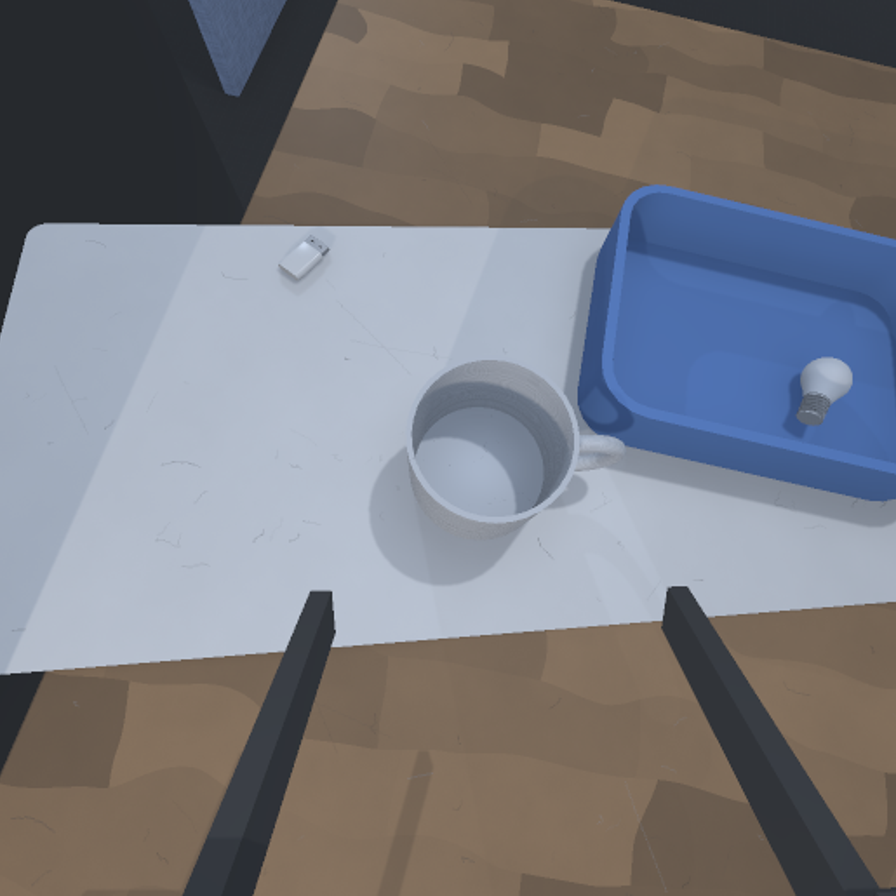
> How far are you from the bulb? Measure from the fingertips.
13.2 inches.
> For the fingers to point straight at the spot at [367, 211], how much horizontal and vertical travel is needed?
3.2 inches left, 4.1 inches up.
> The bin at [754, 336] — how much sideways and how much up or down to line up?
8.4 inches right, 0.5 inches up.
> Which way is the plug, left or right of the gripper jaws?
Left.
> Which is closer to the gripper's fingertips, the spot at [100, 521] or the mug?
The mug.
